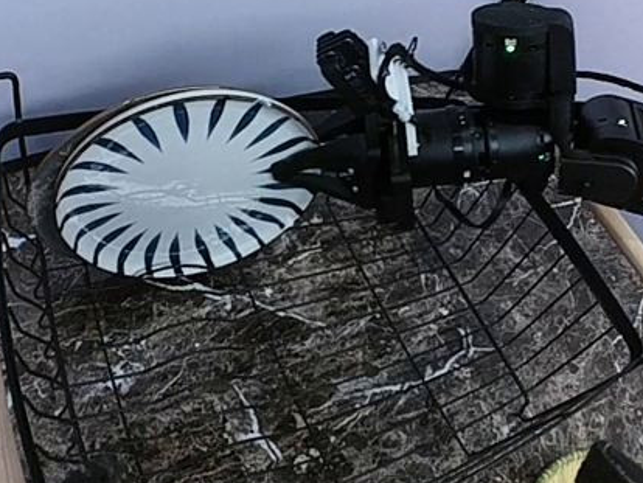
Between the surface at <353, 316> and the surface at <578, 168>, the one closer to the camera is the surface at <578, 168>.
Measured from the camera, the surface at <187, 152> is 357 millimeters away.
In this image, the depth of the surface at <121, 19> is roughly 460 millimeters.
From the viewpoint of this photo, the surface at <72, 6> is 415 millimeters away.
